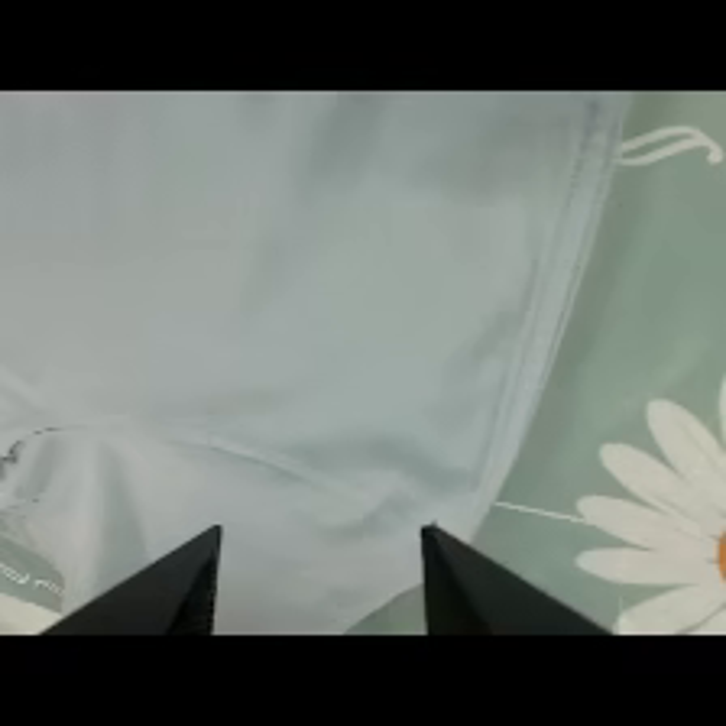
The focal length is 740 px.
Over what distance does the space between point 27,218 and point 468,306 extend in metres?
0.188

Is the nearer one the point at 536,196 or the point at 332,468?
the point at 536,196

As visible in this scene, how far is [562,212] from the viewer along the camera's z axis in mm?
214

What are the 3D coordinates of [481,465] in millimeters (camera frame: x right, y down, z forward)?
(59, 22, 266)

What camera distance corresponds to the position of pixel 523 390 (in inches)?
9.68

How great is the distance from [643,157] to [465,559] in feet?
0.386

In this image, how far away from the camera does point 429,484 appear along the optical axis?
28.0cm

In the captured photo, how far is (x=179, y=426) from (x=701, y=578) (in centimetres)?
21.1

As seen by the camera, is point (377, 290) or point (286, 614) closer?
point (377, 290)

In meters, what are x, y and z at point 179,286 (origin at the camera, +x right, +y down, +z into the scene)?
(-0.053, -0.046, 0.292)

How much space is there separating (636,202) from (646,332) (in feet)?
0.126

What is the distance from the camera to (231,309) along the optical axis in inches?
11.27

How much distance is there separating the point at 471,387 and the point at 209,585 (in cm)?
12.0

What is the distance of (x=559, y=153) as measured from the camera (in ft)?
0.679

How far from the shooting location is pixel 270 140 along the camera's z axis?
245mm

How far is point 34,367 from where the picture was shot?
1.149ft

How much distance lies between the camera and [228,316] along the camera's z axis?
0.288 metres

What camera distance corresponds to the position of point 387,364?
0.871 feet

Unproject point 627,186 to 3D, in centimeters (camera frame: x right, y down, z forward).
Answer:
(8.5, -5.9, 20.3)

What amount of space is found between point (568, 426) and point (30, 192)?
0.226m
